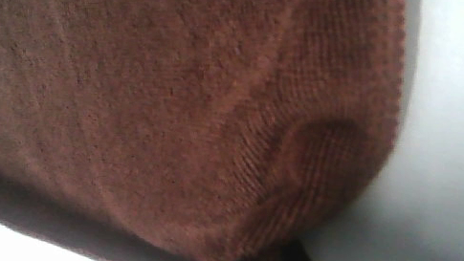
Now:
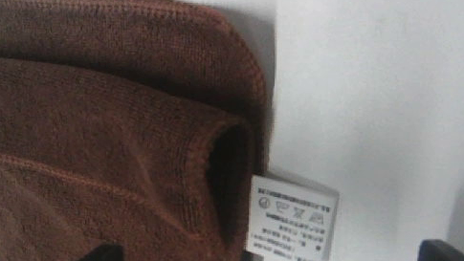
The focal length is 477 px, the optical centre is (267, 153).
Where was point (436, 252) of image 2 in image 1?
on the gripper
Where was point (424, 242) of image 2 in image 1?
on the gripper
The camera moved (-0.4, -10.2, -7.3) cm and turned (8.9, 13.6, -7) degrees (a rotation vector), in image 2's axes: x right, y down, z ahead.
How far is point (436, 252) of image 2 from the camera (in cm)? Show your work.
In image 1: it moves with the camera, so can't triangulate
Depth ≈ 10.8 cm
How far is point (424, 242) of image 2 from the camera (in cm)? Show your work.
In image 1: it moves with the camera, so can't triangulate
Depth ≈ 11.7 cm
